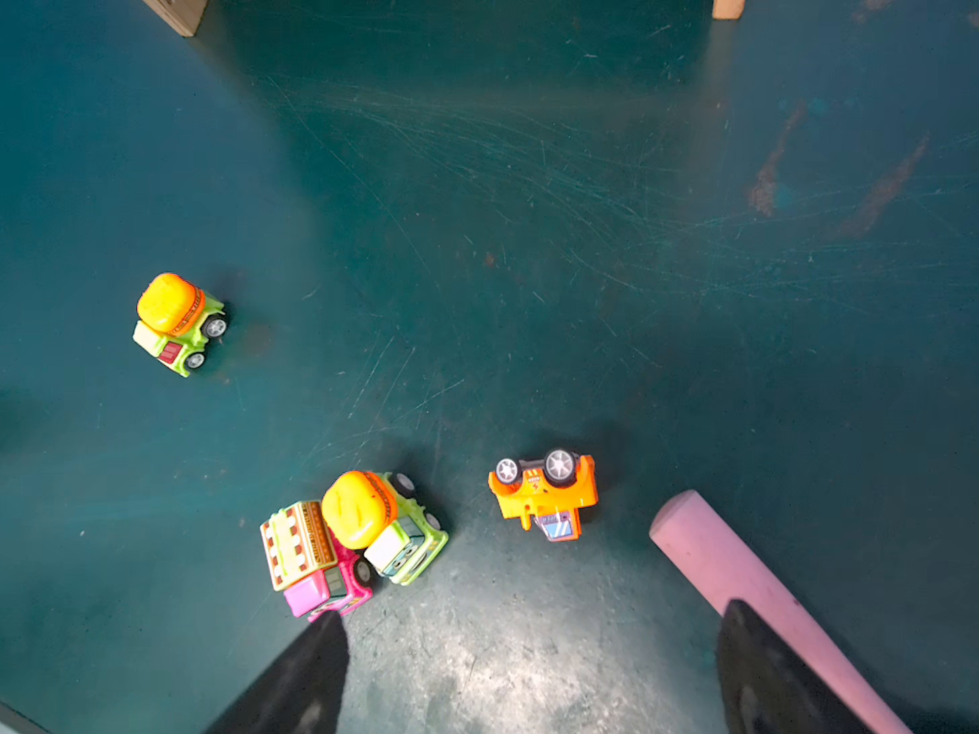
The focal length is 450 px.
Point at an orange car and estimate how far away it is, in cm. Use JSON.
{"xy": [541, 490], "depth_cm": 18.4}
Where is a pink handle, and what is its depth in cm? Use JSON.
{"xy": [713, 557], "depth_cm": 16.7}
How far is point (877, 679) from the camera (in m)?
0.168
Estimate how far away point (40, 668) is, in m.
0.264
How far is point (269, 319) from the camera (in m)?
0.273
